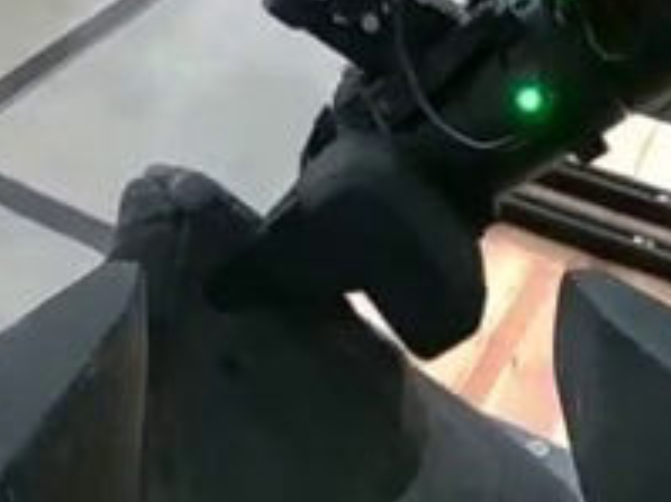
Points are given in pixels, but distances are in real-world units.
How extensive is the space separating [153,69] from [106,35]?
8.04 inches

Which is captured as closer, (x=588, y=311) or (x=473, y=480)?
(x=588, y=311)

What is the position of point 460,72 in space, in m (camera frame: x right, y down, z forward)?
(0.040, -0.059, 0.358)

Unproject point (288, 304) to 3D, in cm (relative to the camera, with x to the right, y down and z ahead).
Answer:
(-1.8, 1.9, 39.7)

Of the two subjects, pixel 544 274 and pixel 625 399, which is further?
pixel 544 274

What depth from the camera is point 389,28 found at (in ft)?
1.136

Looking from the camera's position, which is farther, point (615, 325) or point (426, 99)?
point (426, 99)

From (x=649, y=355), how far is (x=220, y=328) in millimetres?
314

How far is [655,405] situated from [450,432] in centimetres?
34.7

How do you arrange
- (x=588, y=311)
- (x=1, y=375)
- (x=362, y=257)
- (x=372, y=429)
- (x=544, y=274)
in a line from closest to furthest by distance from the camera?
1. (x=1, y=375)
2. (x=588, y=311)
3. (x=362, y=257)
4. (x=372, y=429)
5. (x=544, y=274)

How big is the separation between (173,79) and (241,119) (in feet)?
0.786

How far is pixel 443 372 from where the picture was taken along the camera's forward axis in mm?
729

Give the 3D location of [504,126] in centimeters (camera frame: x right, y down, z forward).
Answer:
(5.4, -4.1, 35.5)

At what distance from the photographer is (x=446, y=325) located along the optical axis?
32.2 centimetres

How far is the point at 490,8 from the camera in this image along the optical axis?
1.144 ft

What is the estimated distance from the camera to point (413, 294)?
0.327m

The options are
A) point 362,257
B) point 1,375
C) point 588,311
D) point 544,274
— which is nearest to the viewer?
point 1,375

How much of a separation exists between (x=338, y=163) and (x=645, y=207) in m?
0.555

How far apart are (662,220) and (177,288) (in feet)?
1.760

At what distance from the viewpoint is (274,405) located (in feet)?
1.293

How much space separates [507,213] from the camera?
2.770 feet

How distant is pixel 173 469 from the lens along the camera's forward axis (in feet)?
1.289

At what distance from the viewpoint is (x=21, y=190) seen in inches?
90.53
